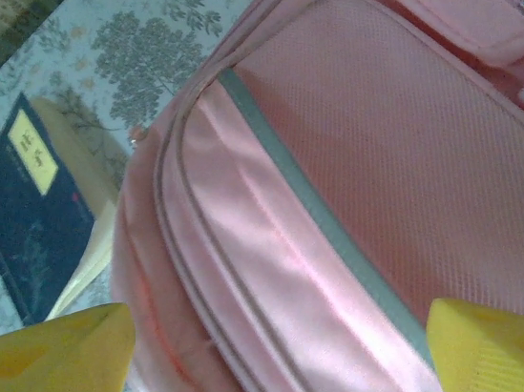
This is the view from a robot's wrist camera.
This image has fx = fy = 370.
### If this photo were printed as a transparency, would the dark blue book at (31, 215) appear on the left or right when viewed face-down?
right

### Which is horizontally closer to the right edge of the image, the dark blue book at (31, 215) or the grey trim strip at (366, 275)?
the grey trim strip

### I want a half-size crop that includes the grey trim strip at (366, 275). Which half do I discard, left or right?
left

